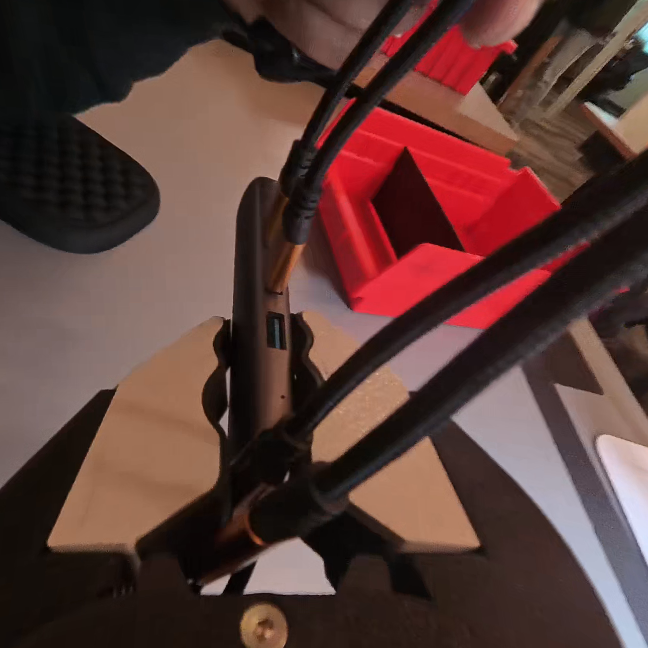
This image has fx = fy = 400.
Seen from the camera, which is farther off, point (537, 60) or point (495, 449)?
Ranking point (537, 60) and point (495, 449) by depth, the farther comes out as point (537, 60).
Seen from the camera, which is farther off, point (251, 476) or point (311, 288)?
Ranking point (251, 476) and point (311, 288) by depth, the farther comes out as point (311, 288).
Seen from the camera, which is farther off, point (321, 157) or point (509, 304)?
Ranking point (321, 157) and point (509, 304) by depth, the farther comes out as point (509, 304).
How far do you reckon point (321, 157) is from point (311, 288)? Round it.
The vector from point (321, 157) to point (311, 288) has a length of 28 cm.
